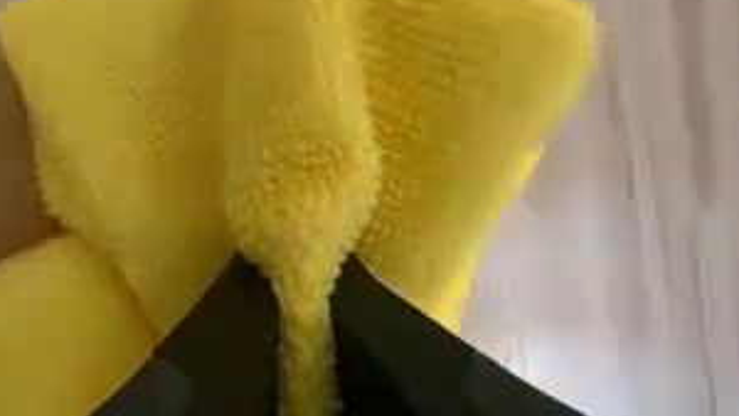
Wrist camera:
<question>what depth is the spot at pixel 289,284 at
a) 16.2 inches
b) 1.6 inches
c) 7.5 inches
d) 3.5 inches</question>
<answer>d) 3.5 inches</answer>
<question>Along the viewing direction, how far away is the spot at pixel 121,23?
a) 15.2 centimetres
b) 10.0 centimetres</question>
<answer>b) 10.0 centimetres</answer>
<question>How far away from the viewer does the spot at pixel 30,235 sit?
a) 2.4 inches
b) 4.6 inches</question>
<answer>b) 4.6 inches</answer>
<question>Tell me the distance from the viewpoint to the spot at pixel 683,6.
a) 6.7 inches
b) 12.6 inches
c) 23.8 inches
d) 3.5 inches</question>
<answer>b) 12.6 inches</answer>
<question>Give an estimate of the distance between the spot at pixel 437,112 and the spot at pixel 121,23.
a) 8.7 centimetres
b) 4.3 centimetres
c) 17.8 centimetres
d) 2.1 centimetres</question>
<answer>b) 4.3 centimetres</answer>
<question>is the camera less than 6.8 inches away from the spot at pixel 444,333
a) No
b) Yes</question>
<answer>b) Yes</answer>
